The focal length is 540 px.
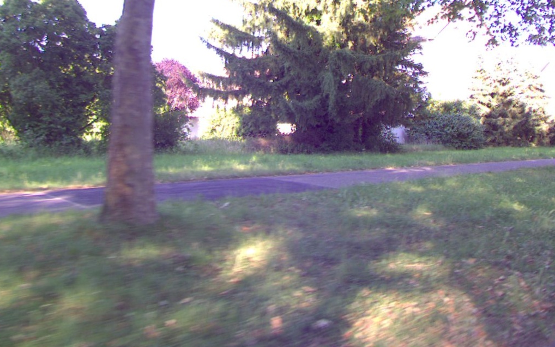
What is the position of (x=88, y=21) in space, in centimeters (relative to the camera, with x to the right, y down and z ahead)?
(-886, -683, 2436)

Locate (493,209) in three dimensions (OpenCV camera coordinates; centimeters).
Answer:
(325, 50, 851)

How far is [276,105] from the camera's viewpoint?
1073 inches

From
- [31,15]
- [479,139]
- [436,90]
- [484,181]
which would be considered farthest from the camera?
[436,90]

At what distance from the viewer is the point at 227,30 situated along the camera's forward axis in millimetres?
29036

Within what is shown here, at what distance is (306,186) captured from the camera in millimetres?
11308

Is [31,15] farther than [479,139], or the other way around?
[479,139]

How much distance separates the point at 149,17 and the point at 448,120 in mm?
39786

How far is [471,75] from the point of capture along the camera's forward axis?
5066cm

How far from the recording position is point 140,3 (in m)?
5.99

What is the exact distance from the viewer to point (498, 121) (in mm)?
49988

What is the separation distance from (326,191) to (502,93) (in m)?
46.4

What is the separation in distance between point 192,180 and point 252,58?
18.2 meters

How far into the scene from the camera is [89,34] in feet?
79.0

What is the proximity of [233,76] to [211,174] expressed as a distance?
1607 cm

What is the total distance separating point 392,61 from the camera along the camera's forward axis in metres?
29.7

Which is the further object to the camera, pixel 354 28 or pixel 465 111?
pixel 465 111

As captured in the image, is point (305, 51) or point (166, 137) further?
point (305, 51)

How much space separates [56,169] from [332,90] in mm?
16195

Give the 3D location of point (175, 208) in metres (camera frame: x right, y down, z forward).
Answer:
(-1.28, 0.42, 6.76)

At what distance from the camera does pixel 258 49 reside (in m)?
30.8

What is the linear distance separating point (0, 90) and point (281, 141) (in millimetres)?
14354

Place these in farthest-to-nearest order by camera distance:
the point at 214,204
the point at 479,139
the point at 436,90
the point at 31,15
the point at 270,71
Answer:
1. the point at 436,90
2. the point at 479,139
3. the point at 270,71
4. the point at 31,15
5. the point at 214,204
